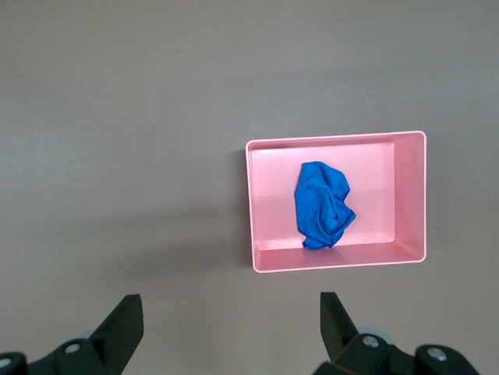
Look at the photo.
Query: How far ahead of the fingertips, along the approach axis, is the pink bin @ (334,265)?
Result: 15 inches
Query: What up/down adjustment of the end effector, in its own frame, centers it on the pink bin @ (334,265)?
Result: 5 inches down
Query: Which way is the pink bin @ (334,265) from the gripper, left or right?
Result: right
